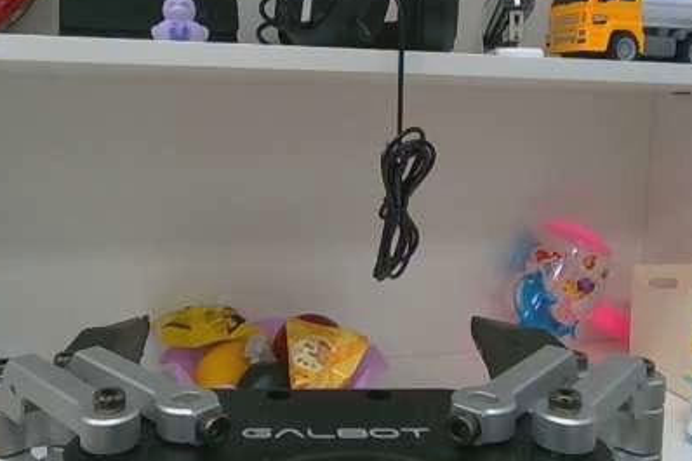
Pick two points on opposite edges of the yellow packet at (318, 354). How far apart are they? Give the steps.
Physical span ≈ 6.8 cm
Edges: (289, 354), (364, 354)
Span in pixels = 364 - 289 = 75 px
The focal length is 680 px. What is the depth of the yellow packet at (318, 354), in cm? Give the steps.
Depth = focal length · physical span / span in pixels = 680 · 6.8 / 75 = 61.7 cm
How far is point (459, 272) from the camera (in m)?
0.845
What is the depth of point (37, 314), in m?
0.732
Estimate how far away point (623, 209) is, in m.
0.891
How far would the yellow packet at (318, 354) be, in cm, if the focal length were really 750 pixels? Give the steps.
Depth = focal length · physical span / span in pixels = 750 · 6.8 / 75 = 68.0 cm
